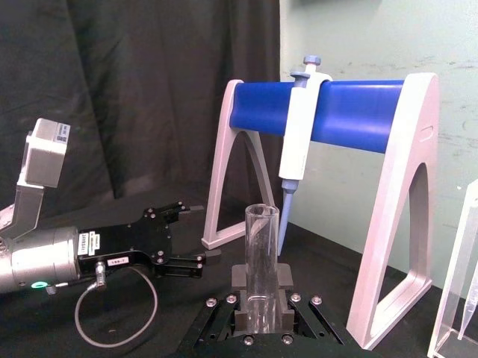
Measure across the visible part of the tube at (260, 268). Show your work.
Physical span ≈ 1.5 cm
Edges: (246, 268), (276, 268)
Span in pixels = 276 - 246 = 30 px
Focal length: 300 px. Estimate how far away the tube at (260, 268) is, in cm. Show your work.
Depth = focal length * physical span / span in pixels = 300 * 1.5 / 30 = 15.0 cm
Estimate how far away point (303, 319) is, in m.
0.124
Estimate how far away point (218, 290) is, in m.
0.416
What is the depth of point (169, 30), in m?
0.695
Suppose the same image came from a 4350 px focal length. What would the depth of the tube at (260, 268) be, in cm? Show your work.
Depth = focal length * physical span / span in pixels = 4350 * 1.5 / 30 = 217.5 cm
